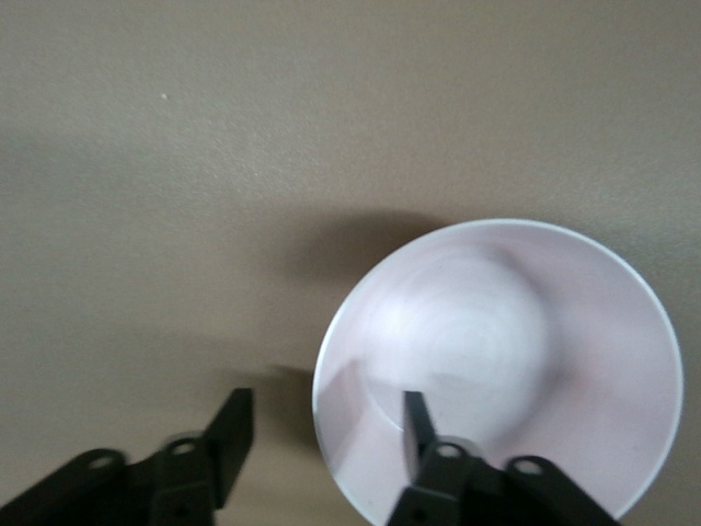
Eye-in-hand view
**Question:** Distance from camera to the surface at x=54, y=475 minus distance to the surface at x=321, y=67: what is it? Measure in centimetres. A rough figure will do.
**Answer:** -7 cm

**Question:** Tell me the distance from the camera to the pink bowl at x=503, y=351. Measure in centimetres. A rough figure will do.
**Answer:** 18 cm

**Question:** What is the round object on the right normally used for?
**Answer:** It is normally used for holding food.

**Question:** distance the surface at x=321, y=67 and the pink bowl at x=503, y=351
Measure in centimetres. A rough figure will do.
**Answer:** 14 cm

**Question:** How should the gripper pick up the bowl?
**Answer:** Put one finger inside and one outside the rim, then close gently and lift it while keeping it level.

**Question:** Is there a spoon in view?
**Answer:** No, there isn't.

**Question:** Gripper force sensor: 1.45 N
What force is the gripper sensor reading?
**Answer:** The gripper force sensor reads 1.45 N.

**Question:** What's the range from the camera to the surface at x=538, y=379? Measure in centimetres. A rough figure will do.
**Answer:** 18 cm

